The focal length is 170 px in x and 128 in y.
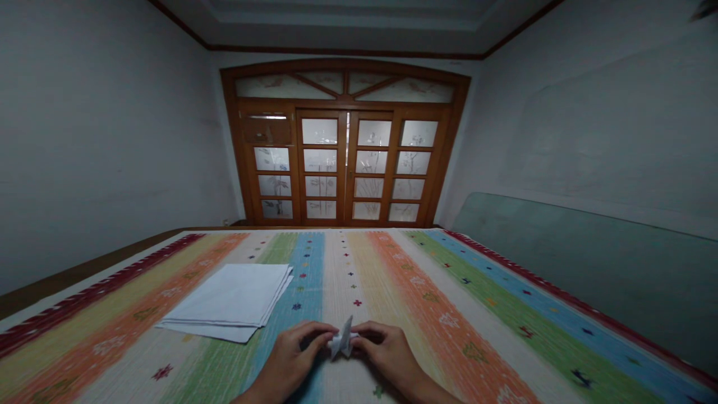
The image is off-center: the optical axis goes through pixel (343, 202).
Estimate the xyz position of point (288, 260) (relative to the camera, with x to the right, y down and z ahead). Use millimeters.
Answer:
(-196, 272, 621)

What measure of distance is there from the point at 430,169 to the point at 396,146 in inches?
25.01

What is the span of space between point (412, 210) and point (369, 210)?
2.041 ft

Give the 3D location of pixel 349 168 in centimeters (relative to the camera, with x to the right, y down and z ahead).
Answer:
(7.8, -57.7, 222.2)

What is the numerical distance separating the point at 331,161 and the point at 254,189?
44.47 inches

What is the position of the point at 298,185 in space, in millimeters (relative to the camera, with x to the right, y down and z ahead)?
(-606, -314, 2329)

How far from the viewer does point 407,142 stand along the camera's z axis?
2.031 metres

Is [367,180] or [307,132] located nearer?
[367,180]

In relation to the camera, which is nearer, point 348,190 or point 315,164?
point 315,164

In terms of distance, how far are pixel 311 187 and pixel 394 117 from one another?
4.877 feet

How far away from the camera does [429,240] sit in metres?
0.825

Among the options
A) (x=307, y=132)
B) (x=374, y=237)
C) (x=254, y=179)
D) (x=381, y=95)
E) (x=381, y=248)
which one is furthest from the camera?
(x=307, y=132)

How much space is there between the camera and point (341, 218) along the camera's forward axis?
2.648m

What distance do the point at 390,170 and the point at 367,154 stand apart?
40.0 centimetres

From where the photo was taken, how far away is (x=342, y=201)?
249.1 cm

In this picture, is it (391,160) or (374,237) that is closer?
(374,237)

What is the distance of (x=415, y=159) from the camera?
2.191 metres

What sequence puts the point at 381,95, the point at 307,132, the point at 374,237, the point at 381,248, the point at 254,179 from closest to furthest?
the point at 381,248 → the point at 374,237 → the point at 381,95 → the point at 254,179 → the point at 307,132

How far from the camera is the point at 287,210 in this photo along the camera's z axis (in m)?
2.568

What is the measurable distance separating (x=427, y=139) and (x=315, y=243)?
2111 mm

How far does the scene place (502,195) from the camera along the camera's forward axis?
1559mm

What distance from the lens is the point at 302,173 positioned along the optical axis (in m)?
2.248

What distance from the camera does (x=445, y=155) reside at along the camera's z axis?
7.003ft
